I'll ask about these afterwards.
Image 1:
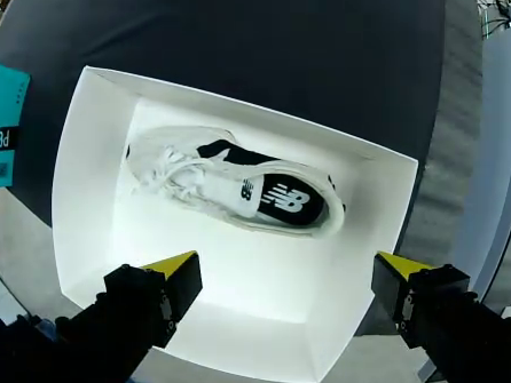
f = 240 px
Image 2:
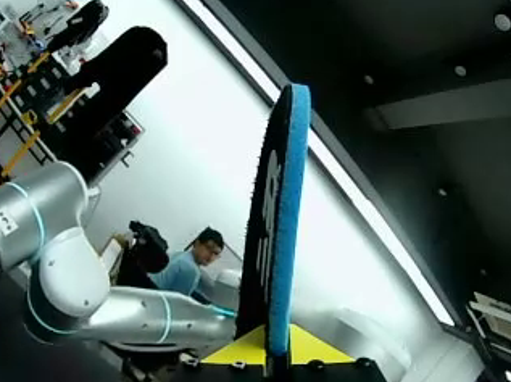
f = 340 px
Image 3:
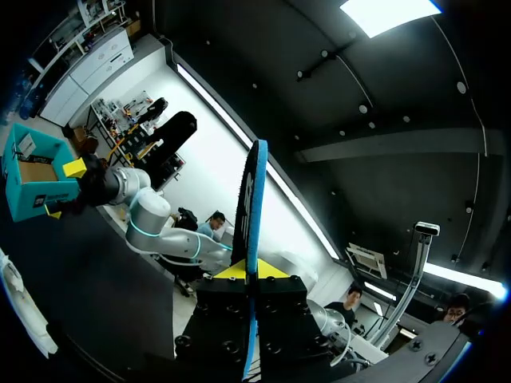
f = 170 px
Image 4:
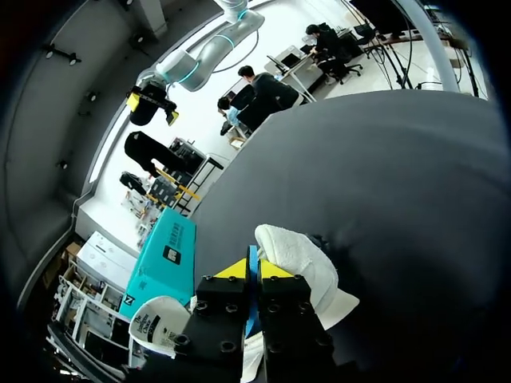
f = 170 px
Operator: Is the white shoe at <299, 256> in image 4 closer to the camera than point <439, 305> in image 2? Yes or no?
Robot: yes
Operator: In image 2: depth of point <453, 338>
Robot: 159.2 inches
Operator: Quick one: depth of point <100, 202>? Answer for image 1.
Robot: 12.9 inches
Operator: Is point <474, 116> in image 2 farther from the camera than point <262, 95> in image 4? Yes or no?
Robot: yes
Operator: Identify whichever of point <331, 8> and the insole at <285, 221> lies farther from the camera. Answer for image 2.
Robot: point <331, 8>
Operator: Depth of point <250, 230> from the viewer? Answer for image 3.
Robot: 3.8 inches
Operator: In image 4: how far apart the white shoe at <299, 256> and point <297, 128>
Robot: 18.2 inches
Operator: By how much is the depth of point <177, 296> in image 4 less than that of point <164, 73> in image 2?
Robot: 107.2 inches
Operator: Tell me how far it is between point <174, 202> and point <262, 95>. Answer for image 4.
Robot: 84.5 inches
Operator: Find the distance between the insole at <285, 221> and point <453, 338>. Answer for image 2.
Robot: 210.4 inches
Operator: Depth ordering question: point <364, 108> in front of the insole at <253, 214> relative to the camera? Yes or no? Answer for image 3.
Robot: no
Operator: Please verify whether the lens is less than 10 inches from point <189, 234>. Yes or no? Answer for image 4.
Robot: no
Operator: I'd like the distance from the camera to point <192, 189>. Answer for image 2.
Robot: 125.2 inches
